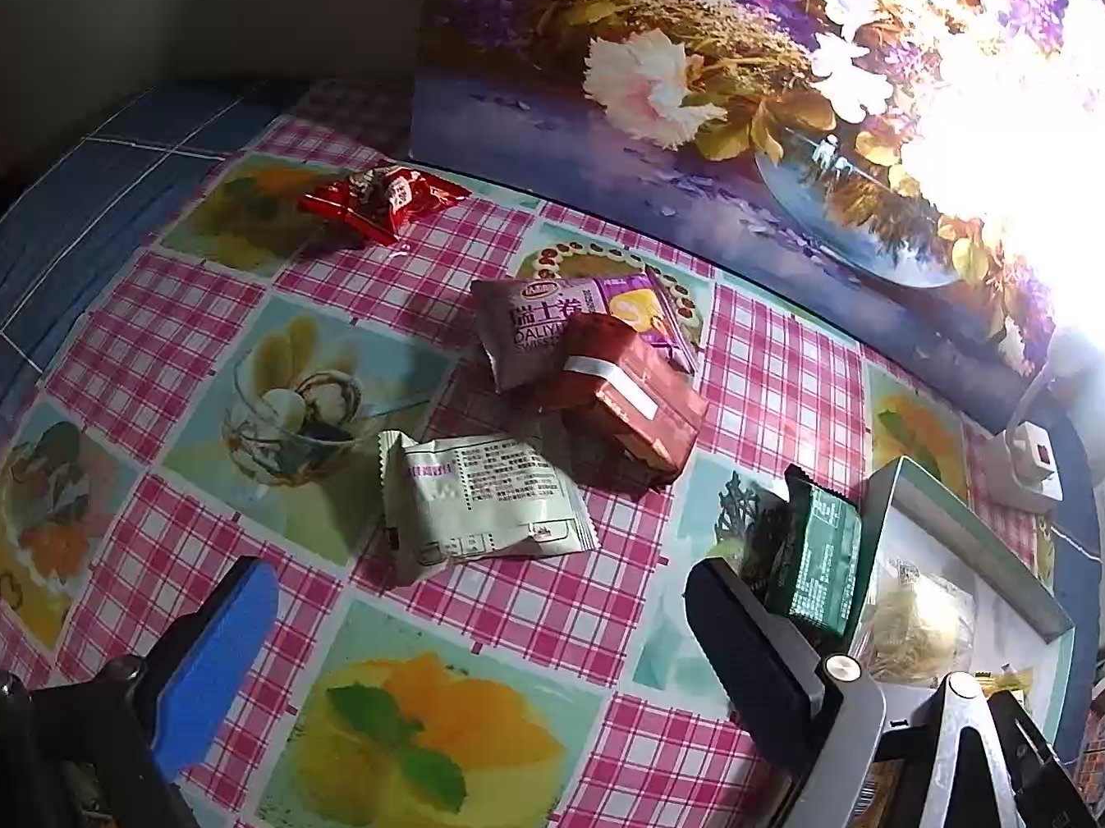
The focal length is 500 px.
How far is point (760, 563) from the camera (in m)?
0.21
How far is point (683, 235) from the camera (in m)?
0.30
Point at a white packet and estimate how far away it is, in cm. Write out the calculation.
Pixel: (482, 495)
Endpoints: (385, 510), (566, 475)
Apparent size = sqrt((566 - 385)**2 + (510 - 475)**2) = 184 px
Physical size ~ 8.1 cm
Depth = focal length * physical size / apparent size = 500 * 8.1 / 184 = 22.0 cm
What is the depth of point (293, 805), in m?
0.15
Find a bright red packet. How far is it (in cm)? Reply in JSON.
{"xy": [378, 203], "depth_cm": 25.9}
